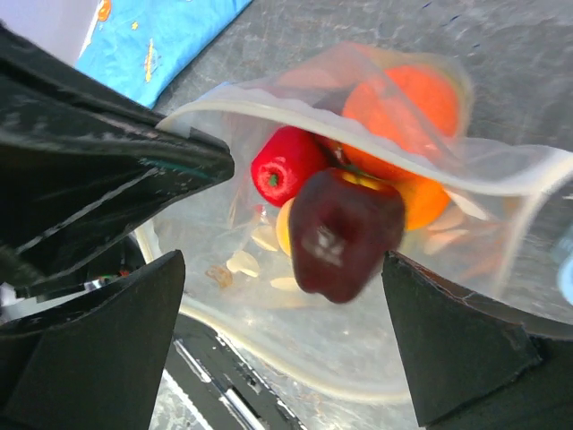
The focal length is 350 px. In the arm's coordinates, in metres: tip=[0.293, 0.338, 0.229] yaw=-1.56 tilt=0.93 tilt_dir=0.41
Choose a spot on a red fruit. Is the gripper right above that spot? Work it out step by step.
Red fruit: pixel (345, 224)
Going straight down, the gripper lands at: (334, 238)
Error right in the image ≈ 0.006 m
Error up in the image ≈ 0.009 m
Image right, in the arm's axes = (cos(yaw), sin(yaw)) = (cos(-1.56), sin(-1.56)) = (0.011, -1.000)
Image up, in the arm's axes = (-sin(yaw), cos(yaw)) = (1.000, 0.011)
Move = error right · image right + error up · image up = 0.006 · (0.011, -1.000) + 0.009 · (1.000, 0.011) = (0.009, -0.006) m
Target = tip + move = (0.293, 0.338) + (0.009, -0.006) = (0.302, 0.332) m
Length of the move = √(0.009² + (-0.006)²) = 0.011 m
Lined up (within 0.02 m)? 0.011 < 0.02, so yes
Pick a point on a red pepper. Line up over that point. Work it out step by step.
Red pepper: pixel (291, 157)
Going straight down, the gripper lands at: (334, 238)
Error right in the image ≈ -0.066 m
Error up in the image ≈ 0.060 m
Image right, in the arm's axes = (cos(yaw), sin(yaw)) = (cos(-1.56), sin(-1.56)) = (0.011, -1.000)
Image up, in the arm's axes = (-sin(yaw), cos(yaw)) = (1.000, 0.011)
Move = error right · image right + error up · image up = -0.066 · (0.011, -1.000) + 0.060 · (1.000, 0.011) = (0.059, 0.067) m
Target = tip + move = (0.293, 0.338) + (0.059, 0.067) = (0.352, 0.405) m
Length of the move = √(0.059² + 0.067²) = 0.089 m
Lined up before the move (within 0.02 m)? 0.089 ≥ 0.02, so no
